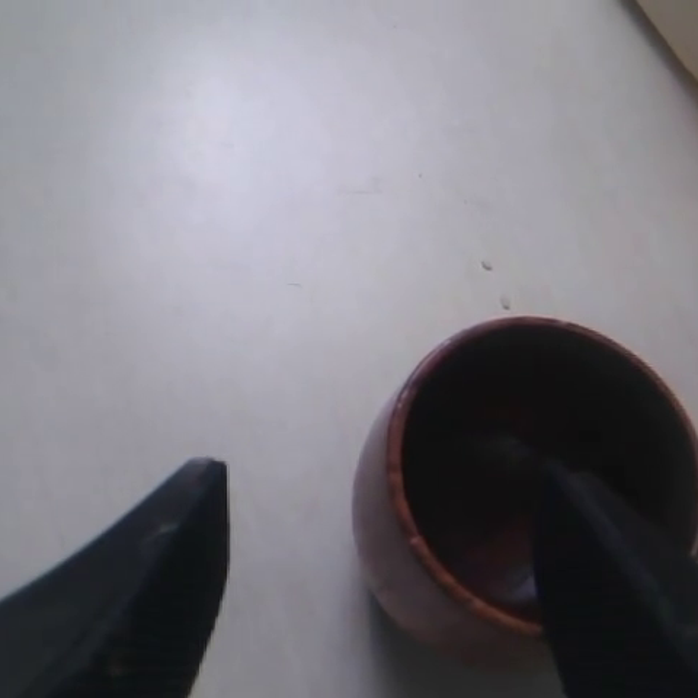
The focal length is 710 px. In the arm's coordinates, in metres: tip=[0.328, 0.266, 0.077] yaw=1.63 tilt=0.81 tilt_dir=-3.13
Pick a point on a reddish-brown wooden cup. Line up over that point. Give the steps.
Reddish-brown wooden cup: pixel (429, 576)
Spot straight below the gripper: (377, 535)
Error right in the image ≈ 0.010 m
Error up in the image ≈ -0.009 m
Image right, in the arm's axes = (cos(yaw), sin(yaw)) = (cos(1.63), sin(1.63)) = (-0.059, 0.998)
Image up, in the arm's axes = (-sin(yaw), cos(yaw)) = (-0.998, -0.059)
Move = error right × image right + error up × image up = 0.010 × (-0.059, 0.998) + (-0.009) × (-0.998, -0.059) = (0.008, 0.011) m
Goal = tip + move = (0.328, 0.266) + (0.008, 0.011) = (0.336, 0.277) m
Length of the move = √(0.008² + 0.011²) = 0.014 m
Already lined up (within 0.02 m)? 0.014 < 0.02, so yes
